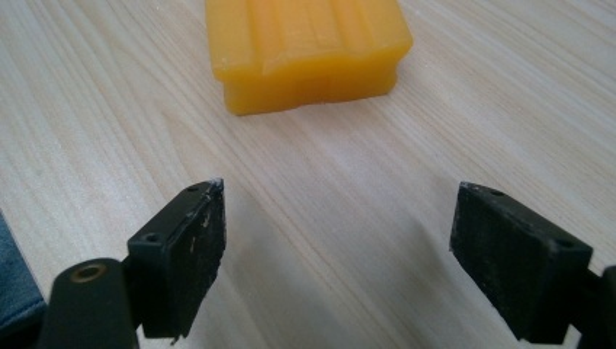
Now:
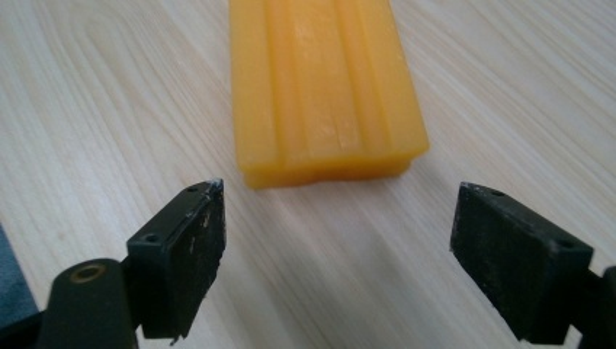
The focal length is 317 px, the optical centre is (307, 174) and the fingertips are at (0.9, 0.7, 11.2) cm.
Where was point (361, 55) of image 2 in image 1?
out of view
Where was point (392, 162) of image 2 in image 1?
[376, 64]
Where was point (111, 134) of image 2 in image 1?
[90, 76]
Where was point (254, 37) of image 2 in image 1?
out of view
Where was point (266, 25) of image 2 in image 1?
out of view
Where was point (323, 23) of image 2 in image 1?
out of view
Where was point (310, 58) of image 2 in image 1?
out of view
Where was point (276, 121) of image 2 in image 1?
[250, 13]
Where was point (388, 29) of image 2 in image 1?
out of view
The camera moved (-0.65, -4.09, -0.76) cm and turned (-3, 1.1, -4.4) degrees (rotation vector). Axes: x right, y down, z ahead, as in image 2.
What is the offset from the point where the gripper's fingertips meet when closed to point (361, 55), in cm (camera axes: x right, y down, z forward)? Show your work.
Match in image 1: out of view, so can't triangulate
Estimated depth: about 13.2 cm
Right of the camera = (x - centre x) * depth / focal length = (361 - 307) * 13.2 / 317 = 2.2 cm
Down from the camera = (y - centre y) * depth / focal length = (55 - 174) * 13.2 / 317 = -5.0 cm
From the fingertips = (right, down, depth) - fingertips = (2.2, -5.0, 13.2) - (0.9, 0.7, 11.2) = (1.3, -5.7, 2.0) cm
If I closed now, would that point be between the fingertips? no
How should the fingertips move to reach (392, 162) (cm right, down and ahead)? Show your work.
Match in image 1: (376, 64)
Lens distortion: small
Without the rotation = (376, 64) rotated by (3, -1.1, 4.4) degrees = (380, 51)
Shift in y = 51 - 162 = -111 px
Pixels from centre = 51 - 174 = -123 px
Depth = (focal length * move down - pixels from centre * move ahead) / shift = (317 * (-4.09) - (-123) * (-0.76)) / (-111) = (-1296.53 - 93.48) / (-111) = -1390.01 / (-111) = 12.5 cm
Right of the camera = (x - centre x) * depth / focal length = (392 - 307) * 12.5 / 317 = 3.4 cm
Down from the camera = (y - centre y) * depth / focal length = (162 - 174) * 12.5 / 317 = -0.5 cm
From the fingertips = (right, down, depth) - fingertips = (3.4, -0.5, 12.5) - (0.9, 0.7, 11.2) = (2.5, -1.2, 1.3) cm
If I closed now, would that point be between the fingertips? no
